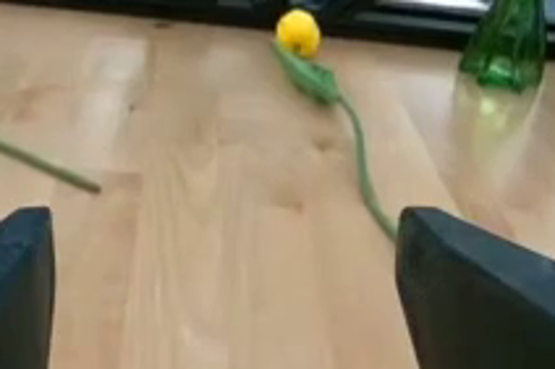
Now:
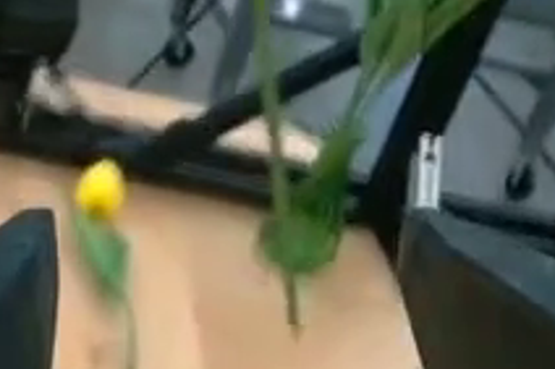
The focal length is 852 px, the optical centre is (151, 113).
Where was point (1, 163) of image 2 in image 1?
[196, 30]
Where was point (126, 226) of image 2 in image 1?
[327, 62]
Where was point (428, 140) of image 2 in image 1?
out of view
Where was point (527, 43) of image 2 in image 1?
out of view
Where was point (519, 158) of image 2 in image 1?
out of view
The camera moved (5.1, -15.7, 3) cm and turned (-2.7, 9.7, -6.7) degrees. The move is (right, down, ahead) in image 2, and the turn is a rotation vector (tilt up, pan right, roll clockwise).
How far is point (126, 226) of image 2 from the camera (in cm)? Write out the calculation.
Same point in image 1: (327, 62)
Lens distortion: small
Corrected for the turn = (327, 62) rotated by (2.7, -9.7, 6.7) degrees = (188, 35)
Shift in y = 35 - 226 = -191 px
Pixels from centre = 35 - 113 = -78 px
Depth = (focal length × move down - pixels from centre × move ahead) / shift = (852 × (-15.7) - (-78) × 3) / (-191) = (-13376.4 - (-234)) / (-191) = -13142.4 / (-191) = 68.8 cm
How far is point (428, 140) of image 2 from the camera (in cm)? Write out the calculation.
Same point in image 1: out of view, so can't triangulate
Depth ≈ 74.6 cm
